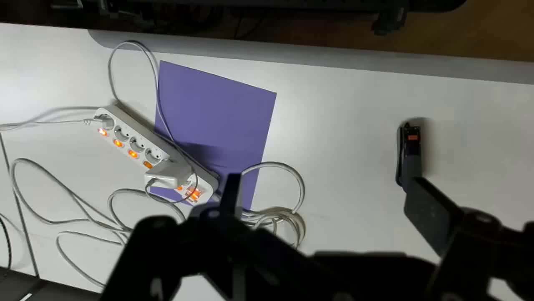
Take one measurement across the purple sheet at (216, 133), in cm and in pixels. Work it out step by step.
Physical span ≈ 22.9 cm
Opposite edges: (166, 120), (264, 146)
Apparent span = sqrt((264 - 166)^2 + (146 - 120)^2) = 101 px
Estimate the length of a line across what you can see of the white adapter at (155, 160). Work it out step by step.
Physical span ≈ 28.6 cm
Opposite edges: (100, 124), (210, 197)
Apparent span = sqrt((210 - 100)^2 + (197 - 124)^2) = 132 px
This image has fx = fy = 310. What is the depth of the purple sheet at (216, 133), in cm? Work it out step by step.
Depth = focal length * physical span / apparent span = 310 * 22.9 / 101 = 70.3 cm
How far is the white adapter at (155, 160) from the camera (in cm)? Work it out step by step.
Depth = focal length * physical span / apparent span = 310 * 28.6 / 132 = 67.2 cm
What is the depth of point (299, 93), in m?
0.606
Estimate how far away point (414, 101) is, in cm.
56.5
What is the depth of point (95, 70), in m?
0.688
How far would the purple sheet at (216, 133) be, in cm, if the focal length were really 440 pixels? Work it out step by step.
Depth = focal length * physical span / apparent span = 440 * 22.9 / 101 = 99.8 cm
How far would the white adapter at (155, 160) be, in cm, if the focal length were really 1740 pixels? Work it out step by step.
Depth = focal length * physical span / apparent span = 1740 * 28.6 / 132 = 377.0 cm
